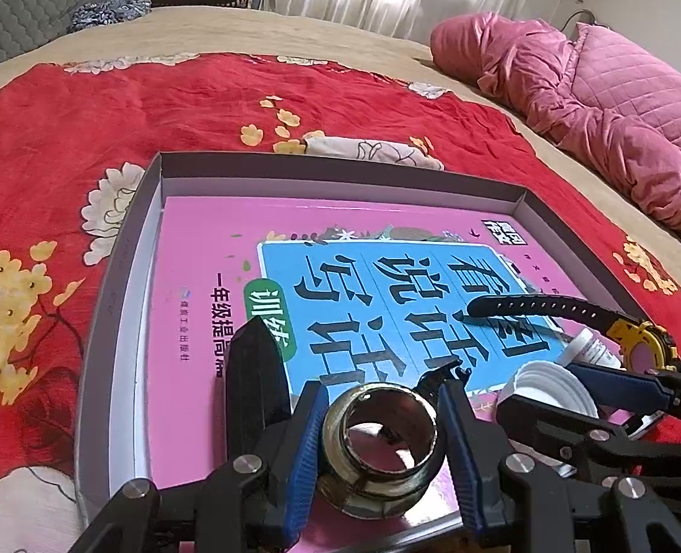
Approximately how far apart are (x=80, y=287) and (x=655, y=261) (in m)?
0.574

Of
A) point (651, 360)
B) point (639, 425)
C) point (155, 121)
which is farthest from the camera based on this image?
point (155, 121)

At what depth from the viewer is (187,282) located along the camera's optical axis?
0.578 ft

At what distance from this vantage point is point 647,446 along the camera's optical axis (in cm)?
7.8

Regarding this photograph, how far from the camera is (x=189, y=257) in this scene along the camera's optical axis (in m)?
0.190

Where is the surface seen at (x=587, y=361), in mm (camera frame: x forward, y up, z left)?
(161, -43, -126)

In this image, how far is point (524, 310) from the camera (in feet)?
0.655

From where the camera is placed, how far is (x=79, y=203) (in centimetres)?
19.3

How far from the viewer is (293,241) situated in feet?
0.720

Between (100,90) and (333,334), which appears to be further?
(100,90)

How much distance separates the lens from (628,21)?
66.63 inches

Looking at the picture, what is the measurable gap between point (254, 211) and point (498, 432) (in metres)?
0.192

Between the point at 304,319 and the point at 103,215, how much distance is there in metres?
0.141

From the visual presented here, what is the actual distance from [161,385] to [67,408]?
4.3 centimetres

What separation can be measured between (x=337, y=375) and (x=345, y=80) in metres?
0.510

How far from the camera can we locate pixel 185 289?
0.172m

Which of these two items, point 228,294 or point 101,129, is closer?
point 228,294

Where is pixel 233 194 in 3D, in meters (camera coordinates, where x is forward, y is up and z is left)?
(0.238, 0.054, 0.071)

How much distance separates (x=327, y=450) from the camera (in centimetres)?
9.6

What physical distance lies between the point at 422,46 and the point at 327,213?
5.399 feet

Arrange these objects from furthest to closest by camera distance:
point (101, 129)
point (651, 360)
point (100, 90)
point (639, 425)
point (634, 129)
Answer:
point (634, 129) → point (100, 90) → point (101, 129) → point (651, 360) → point (639, 425)

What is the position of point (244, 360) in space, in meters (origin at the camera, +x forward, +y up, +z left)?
(0.128, -0.029, 0.034)

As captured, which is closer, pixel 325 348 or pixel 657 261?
pixel 325 348
